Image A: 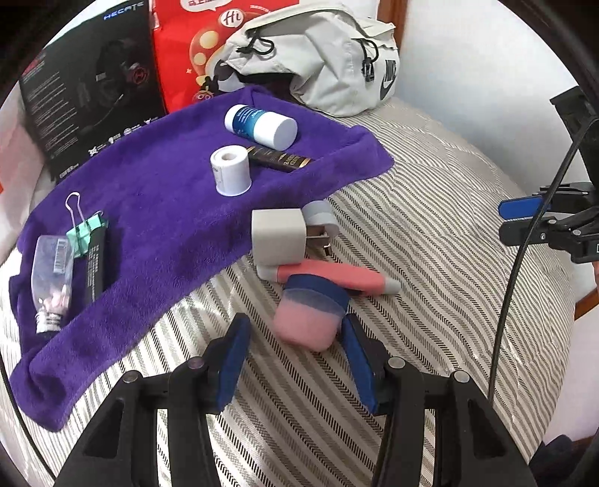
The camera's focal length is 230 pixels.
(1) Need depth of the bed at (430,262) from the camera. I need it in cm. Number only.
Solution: 15.2
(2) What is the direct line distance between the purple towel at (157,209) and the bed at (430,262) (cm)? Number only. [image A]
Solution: 22.1
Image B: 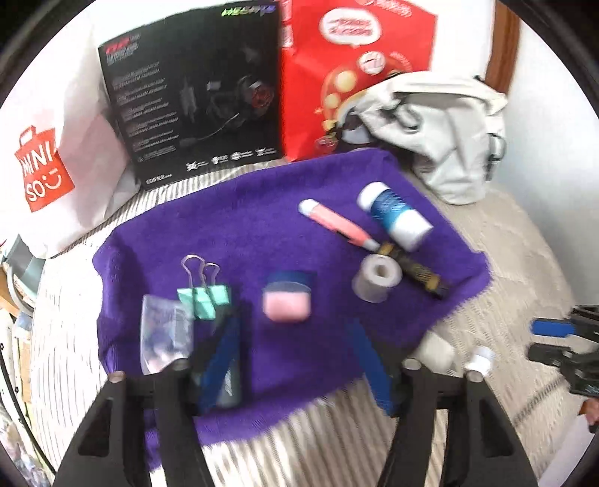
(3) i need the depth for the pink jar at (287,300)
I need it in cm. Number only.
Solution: 16.9
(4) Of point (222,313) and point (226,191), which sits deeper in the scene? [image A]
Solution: point (226,191)
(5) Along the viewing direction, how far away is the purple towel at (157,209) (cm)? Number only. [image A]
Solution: 16.4
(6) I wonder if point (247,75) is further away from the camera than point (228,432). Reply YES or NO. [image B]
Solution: YES.
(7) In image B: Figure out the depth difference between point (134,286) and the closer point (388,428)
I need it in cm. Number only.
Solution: 4.5
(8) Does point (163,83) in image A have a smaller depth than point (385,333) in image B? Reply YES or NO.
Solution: NO.
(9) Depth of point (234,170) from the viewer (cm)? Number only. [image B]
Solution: 29.7
